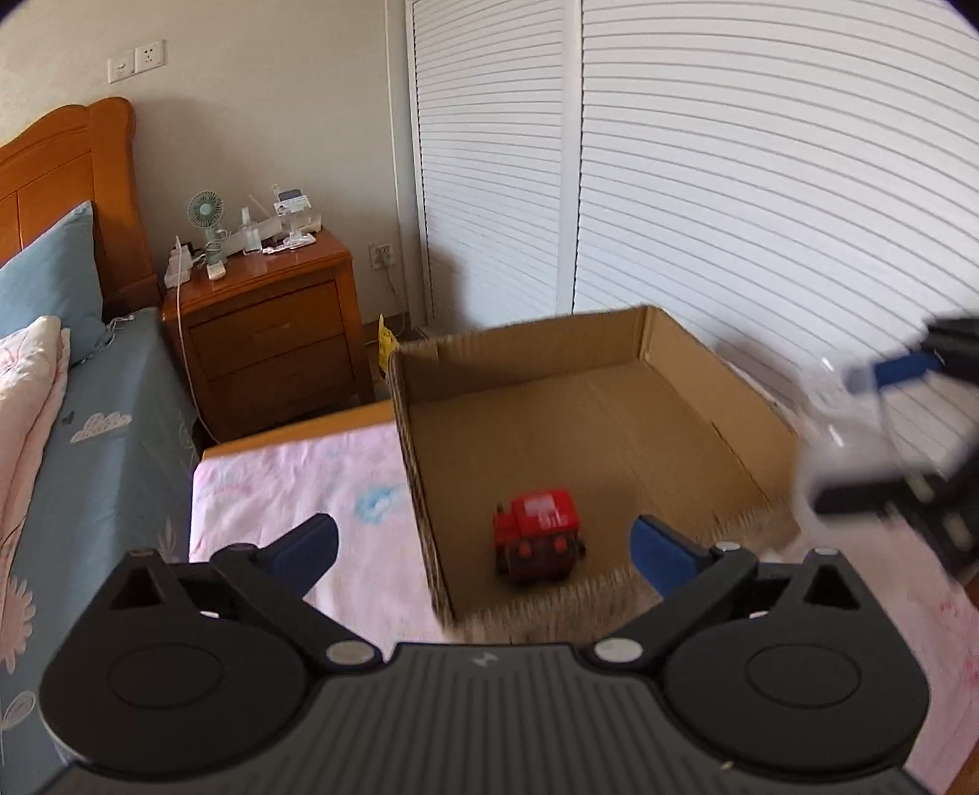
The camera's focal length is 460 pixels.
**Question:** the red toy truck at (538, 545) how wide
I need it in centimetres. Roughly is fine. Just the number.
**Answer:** 5

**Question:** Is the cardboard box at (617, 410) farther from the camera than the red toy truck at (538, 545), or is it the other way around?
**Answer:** cardboard box

